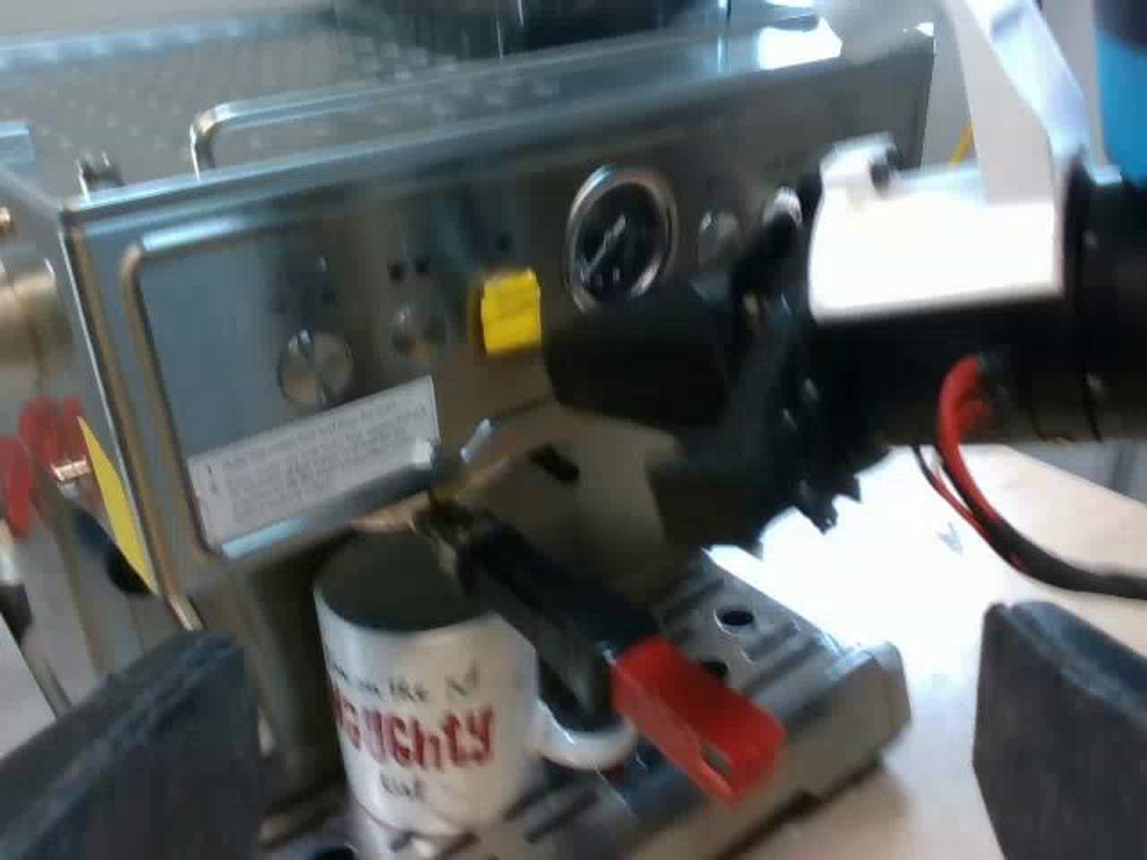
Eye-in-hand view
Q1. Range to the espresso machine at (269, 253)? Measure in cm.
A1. about 25.6 cm

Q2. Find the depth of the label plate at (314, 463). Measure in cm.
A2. about 28.5 cm

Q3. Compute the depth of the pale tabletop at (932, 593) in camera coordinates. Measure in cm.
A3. about 63.8 cm

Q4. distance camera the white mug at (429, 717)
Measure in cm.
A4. about 39.3 cm

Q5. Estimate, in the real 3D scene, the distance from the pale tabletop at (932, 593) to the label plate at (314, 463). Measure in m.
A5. about 0.453 m

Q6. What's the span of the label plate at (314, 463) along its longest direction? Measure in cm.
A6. about 6.9 cm

